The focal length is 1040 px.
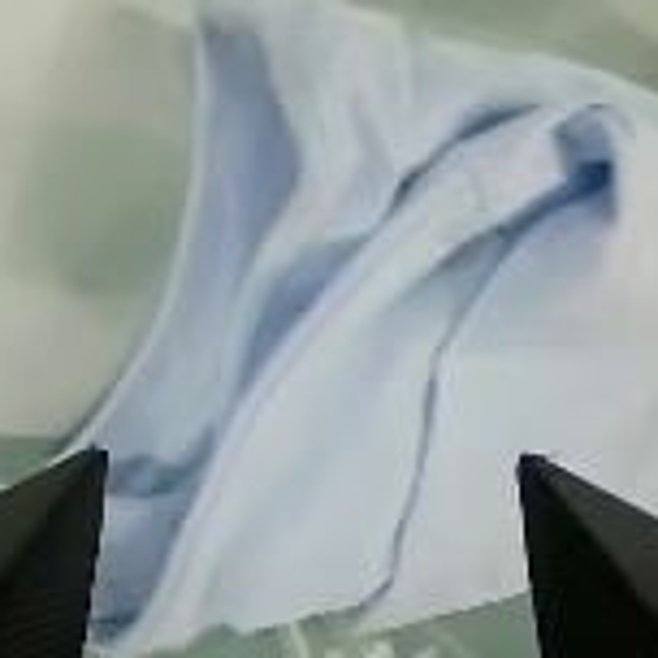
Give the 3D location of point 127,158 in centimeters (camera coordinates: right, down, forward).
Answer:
(-4.6, -4.0, 24.0)

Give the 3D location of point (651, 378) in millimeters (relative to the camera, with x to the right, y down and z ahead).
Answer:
(112, 17, 362)

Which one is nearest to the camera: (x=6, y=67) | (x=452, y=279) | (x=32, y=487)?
(x=32, y=487)

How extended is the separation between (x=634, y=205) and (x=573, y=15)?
6.8cm

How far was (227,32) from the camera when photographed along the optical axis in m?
0.24

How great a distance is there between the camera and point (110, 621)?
302 millimetres

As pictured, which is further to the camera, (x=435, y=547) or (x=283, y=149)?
(x=435, y=547)

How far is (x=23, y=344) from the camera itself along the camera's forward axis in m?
0.25

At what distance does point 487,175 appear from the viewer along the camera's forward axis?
0.28m

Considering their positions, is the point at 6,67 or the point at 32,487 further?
the point at 6,67

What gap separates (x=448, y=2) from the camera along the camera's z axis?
0.26 m

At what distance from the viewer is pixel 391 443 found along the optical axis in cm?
32.2

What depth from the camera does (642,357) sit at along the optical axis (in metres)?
0.35

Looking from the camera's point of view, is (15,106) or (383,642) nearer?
(15,106)

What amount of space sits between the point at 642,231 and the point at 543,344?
0.155ft

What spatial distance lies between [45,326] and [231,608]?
119 millimetres

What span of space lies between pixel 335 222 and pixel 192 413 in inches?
2.51

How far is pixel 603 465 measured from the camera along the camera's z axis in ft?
1.22

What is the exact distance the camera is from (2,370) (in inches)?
9.84

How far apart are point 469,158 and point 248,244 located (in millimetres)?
65

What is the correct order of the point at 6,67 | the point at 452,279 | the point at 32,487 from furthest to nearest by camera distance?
the point at 452,279
the point at 6,67
the point at 32,487

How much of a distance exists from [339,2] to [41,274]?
0.10 meters

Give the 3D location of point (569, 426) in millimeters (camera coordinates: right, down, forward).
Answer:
(82, 33, 353)
